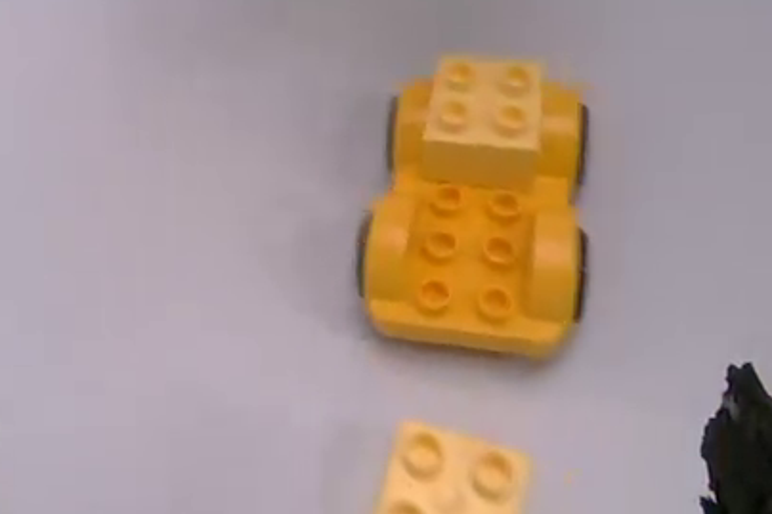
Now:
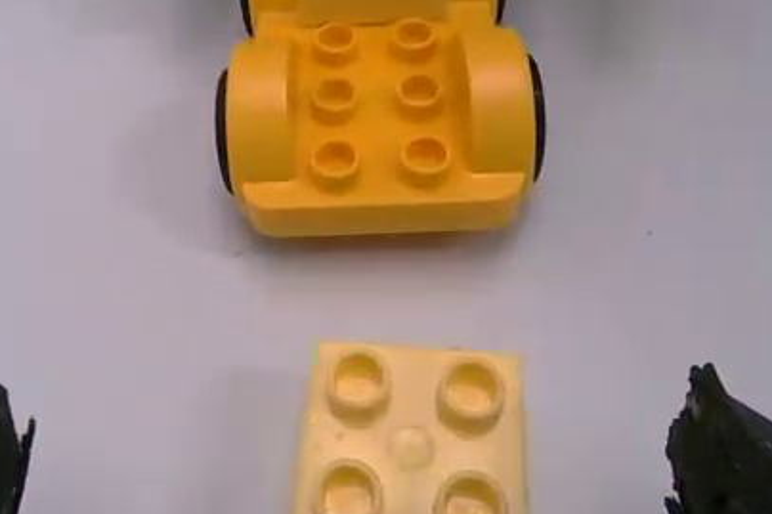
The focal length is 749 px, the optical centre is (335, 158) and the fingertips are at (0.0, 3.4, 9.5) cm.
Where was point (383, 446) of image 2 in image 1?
[432, 496]
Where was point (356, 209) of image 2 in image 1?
[444, 330]
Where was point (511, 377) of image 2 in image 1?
[522, 469]
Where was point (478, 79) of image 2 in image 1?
[540, 251]
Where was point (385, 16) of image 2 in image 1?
[488, 183]
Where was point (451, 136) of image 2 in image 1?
[515, 290]
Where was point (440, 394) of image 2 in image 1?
[473, 471]
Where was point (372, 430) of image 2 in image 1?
[427, 485]
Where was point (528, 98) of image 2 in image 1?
[573, 272]
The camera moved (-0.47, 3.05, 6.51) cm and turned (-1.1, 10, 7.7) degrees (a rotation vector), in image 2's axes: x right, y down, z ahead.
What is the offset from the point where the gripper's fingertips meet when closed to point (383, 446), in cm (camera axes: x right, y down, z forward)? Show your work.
In image 1: (432, 496)
Lens distortion: small
Without the rotation = (432, 496) rotated by (1.1, -10, -7.7) degrees = (343, 468)
Shift in x = 343 - 383 = -40 px
Pixels from centre = 343 - 335 = 8 px
Depth = (focal length · move right - pixels from centre · move ahead) / shift = (749 · (-0.47) - 8 · 6.51) / (-40) = (-352.03 - 52.08) / (-40) = -404.11 / (-40) = 10.1 cm
Right of the camera = (x - centre x) · depth / focal length = (383 - 335) · 10.1 / 749 = 0.6 cm
Down from the camera = (y - centre y) · depth / focal length = (446 - 158) · 10.1 / 749 = 3.9 cm
From the fingertips = (right, down, depth) - fingertips = (0.6, 3.9, 10.1) - (0.0, 3.4, 9.5) = (0.6, 0.5, 0.6) cm
If I closed now, would that point be between the fingertips? yes
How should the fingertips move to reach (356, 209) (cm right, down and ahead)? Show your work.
In image 1: (444, 330)
Lens distortion: small
Without the rotation = (444, 330) rotated by (1.1, -10, -7.7) degrees = (333, 306)
Shift in y = 306 - 209 = 97 px
Pixels from centre = 306 - 158 = 148 px
Depth = (focal length · move down - pixels from centre · move ahead) / shift = (749 · 3.05 - 148 · 6.51) / 97 = (2284.45 - 963.48) / 97 = 1320.97 / 97 = 13.6 cm
Right of the camera = (x - centre x) · depth / focal length = (356 - 335) · 13.6 / 749 = 0.4 cm
Down from the camera = (y - centre y) · depth / focal length = (209 - 158) · 13.6 / 749 = 0.9 cm
From the fingertips = (right, down, depth) - fingertips = (0.4, 0.9, 13.6) - (0.0, 3.4, 9.5) = (0.4, -2.5, 4.1) cm
If I closed now, would that point be between the fingertips? no
